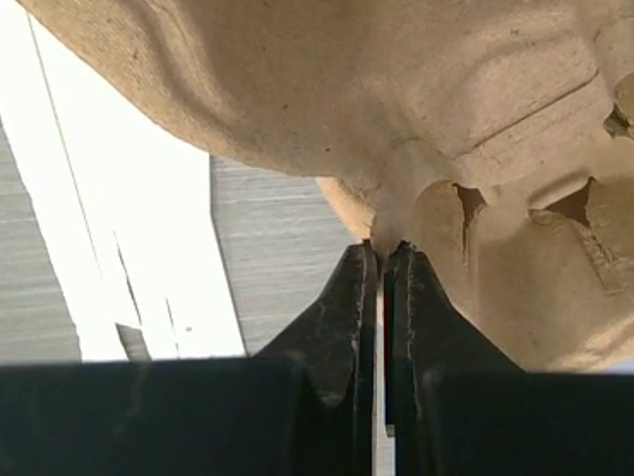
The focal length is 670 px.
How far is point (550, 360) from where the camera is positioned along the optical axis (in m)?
0.15

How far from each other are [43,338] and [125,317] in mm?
44

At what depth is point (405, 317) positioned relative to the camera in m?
0.10

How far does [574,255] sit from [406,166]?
0.05 m

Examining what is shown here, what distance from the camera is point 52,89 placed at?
24.7 cm

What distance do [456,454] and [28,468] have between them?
0.067 ft

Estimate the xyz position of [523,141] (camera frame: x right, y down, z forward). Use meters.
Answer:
(0.042, -0.020, 0.131)

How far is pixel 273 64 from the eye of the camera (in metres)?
0.12

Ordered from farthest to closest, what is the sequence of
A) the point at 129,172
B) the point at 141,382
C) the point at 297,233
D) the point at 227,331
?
the point at 227,331, the point at 297,233, the point at 129,172, the point at 141,382

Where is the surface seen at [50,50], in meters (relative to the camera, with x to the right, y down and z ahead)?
(-0.090, -0.064, 0.236)

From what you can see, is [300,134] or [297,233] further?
[297,233]

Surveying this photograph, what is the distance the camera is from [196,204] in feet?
0.91

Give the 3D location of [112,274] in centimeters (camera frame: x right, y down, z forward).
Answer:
(-8.7, 1.5, 30.6)

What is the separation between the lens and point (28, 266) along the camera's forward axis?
30.9cm

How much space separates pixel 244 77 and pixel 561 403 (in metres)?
0.09

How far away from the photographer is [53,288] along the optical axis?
317mm

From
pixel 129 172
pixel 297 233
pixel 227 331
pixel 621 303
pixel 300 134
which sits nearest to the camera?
pixel 300 134

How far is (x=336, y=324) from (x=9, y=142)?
0.704 ft

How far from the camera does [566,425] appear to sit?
0.106 feet

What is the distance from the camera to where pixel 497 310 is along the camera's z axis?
0.15 m

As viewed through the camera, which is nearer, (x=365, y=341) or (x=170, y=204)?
(x=365, y=341)

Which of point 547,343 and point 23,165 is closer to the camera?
point 547,343

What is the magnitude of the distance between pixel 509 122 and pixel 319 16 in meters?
0.04
